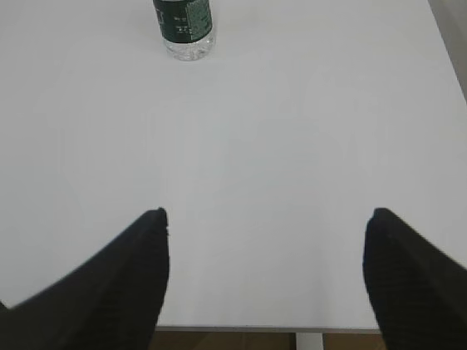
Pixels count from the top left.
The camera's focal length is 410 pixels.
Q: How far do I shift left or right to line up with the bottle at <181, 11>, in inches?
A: For the bottle at <181, 11>: 3.0 in to the left.
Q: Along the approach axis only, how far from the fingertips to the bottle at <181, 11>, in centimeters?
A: It's 33.5 cm.
